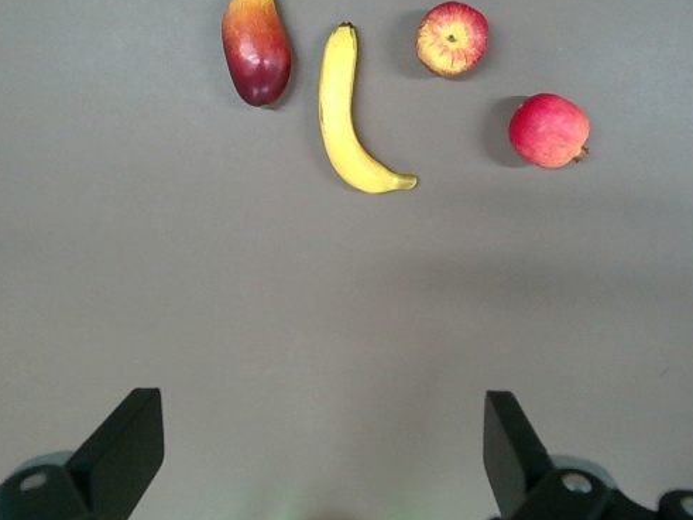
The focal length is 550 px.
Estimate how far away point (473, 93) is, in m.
0.612
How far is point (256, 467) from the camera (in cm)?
70.8
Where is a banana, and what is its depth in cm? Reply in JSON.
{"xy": [354, 164], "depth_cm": 59.5}
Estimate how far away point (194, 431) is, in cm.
70.1
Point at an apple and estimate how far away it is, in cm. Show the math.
Position in the image: (452, 37)
Edge pixels: (452, 2), (452, 77)
Apparent size = 77 − 2 = 75 px
True size ≈ 7.3 cm
Distance from the camera = focal length × true size ÷ apparent size = 550 × 7.3 ÷ 75 = 53.5 cm
